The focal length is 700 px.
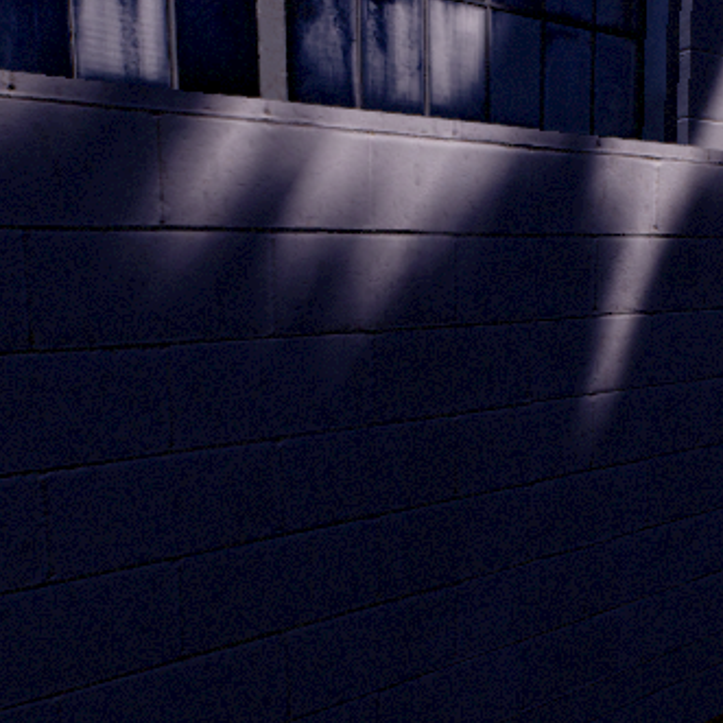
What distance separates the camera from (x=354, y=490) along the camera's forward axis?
156 centimetres

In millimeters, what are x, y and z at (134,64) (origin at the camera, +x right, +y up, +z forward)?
(-482, 652, 1599)

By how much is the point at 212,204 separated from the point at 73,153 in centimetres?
24

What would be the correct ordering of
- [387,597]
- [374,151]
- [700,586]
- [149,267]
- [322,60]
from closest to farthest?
[149,267], [374,151], [387,597], [322,60], [700,586]

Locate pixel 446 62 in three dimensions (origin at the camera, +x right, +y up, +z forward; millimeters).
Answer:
(239, 822, 1869)

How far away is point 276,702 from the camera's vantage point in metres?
1.56

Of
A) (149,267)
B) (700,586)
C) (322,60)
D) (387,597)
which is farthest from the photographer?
(700,586)

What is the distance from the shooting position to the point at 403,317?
1551mm

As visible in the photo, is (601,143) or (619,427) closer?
(601,143)

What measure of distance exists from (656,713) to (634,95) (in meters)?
2.10

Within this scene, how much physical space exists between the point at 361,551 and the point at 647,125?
1.61m

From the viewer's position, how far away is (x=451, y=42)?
1.87 metres

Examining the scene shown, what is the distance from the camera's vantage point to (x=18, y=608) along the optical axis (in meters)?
1.35

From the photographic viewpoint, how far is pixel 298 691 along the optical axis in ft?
5.17

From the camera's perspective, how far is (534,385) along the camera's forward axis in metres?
1.71

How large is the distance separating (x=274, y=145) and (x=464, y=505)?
92 centimetres

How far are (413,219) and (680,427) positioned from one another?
1.04m

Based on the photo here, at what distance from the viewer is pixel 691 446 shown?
1961 millimetres

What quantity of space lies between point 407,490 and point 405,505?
36 millimetres

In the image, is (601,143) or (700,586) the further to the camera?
(700,586)

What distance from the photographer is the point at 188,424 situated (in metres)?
1.41

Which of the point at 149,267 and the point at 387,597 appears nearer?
the point at 149,267

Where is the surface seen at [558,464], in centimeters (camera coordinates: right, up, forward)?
(52, -27, 177)
